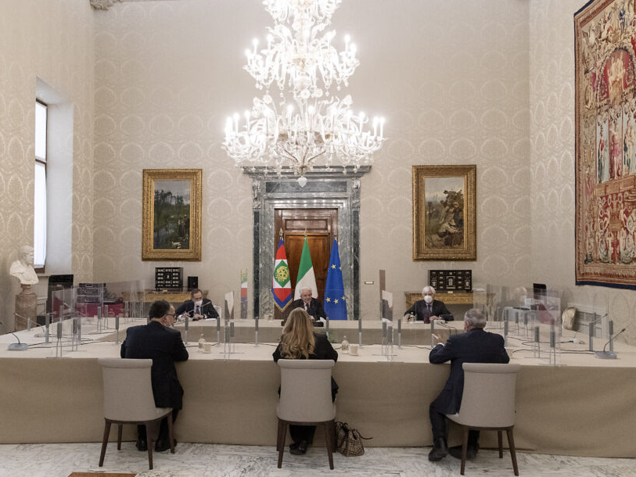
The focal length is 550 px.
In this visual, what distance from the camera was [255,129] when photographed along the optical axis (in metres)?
7.25

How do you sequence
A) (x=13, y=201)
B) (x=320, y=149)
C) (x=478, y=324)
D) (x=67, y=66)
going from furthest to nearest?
(x=67, y=66)
(x=13, y=201)
(x=320, y=149)
(x=478, y=324)

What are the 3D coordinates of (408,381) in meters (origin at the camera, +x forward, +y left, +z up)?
(4.95, -0.81, -1.29)

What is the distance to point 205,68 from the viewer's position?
36.1 ft

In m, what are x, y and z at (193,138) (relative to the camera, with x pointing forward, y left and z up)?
(11.01, 2.52, 2.02)

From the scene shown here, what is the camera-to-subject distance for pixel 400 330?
5.42 m

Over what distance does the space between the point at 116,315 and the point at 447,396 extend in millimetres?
4062

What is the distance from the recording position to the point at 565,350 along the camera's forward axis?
18.3 ft

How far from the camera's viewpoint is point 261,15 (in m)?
11.0

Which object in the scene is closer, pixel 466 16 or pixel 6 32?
pixel 6 32

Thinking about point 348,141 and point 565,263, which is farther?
point 565,263

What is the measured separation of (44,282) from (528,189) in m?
9.12

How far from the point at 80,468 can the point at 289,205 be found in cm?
718

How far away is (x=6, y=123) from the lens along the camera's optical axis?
26.8 feet

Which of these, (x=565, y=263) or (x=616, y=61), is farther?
(x=565, y=263)

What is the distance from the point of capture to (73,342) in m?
5.53

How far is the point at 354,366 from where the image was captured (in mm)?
4966

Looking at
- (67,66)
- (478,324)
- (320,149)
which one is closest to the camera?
(478,324)

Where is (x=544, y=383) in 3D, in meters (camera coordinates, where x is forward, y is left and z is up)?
(4.81, -1.98, -1.26)

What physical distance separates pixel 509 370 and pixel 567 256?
5.48 meters

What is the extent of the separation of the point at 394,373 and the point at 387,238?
240 inches

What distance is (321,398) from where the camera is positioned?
4410 millimetres

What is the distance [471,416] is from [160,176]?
27.5ft
